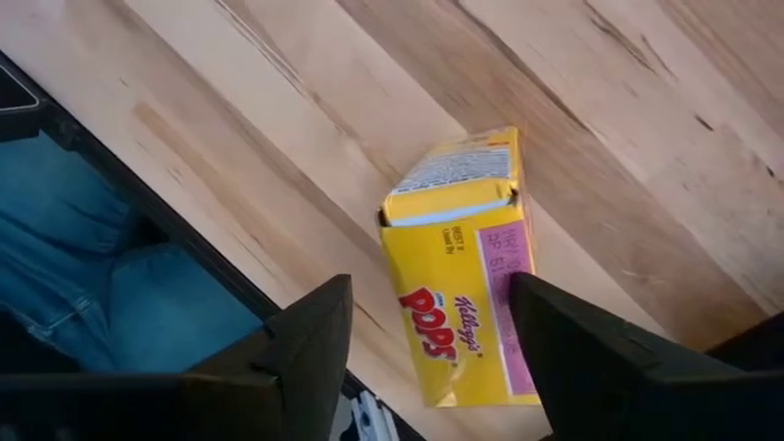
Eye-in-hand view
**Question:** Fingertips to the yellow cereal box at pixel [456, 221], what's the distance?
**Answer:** 0.8 inches from the fingertips.

